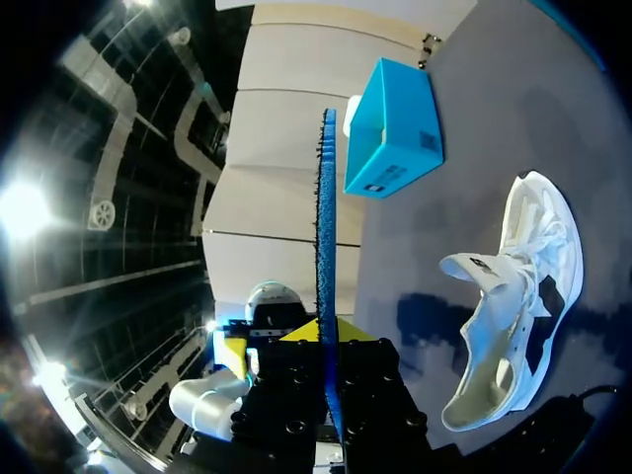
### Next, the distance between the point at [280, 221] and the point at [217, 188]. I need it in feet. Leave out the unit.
2.4

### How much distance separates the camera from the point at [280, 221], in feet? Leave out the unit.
5.4

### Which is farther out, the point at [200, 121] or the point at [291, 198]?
point at [200, 121]

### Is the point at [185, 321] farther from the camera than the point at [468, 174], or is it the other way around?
point at [185, 321]

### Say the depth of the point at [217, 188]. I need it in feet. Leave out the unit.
5.5

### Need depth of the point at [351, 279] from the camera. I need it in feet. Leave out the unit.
5.7

